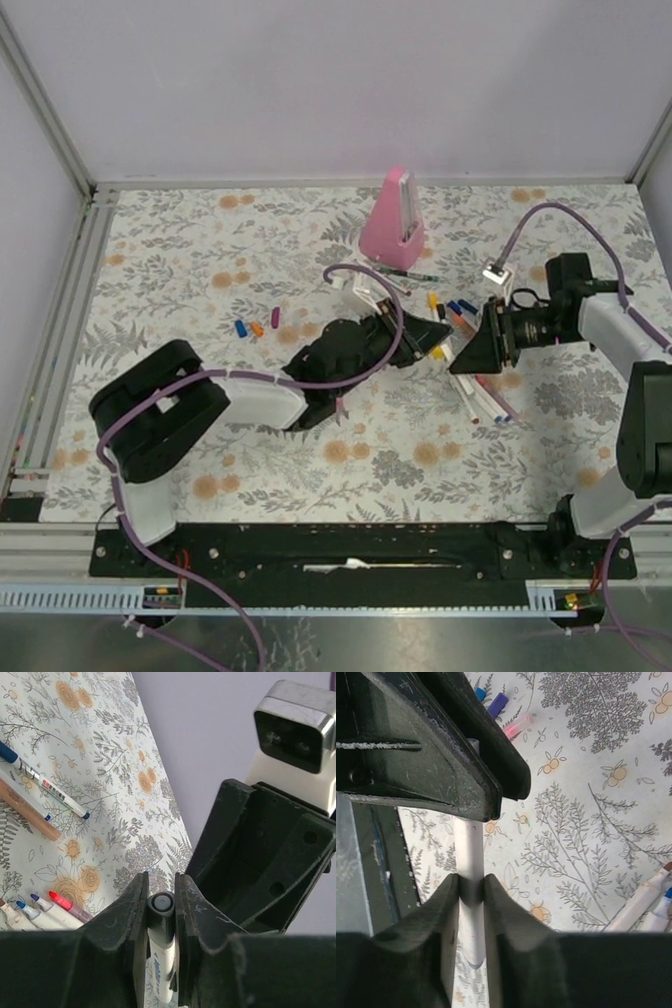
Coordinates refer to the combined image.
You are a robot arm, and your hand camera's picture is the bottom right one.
Operator: am I lined up on the white barrel located at 469,843 to within 5.1 centimetres
Robot: Yep
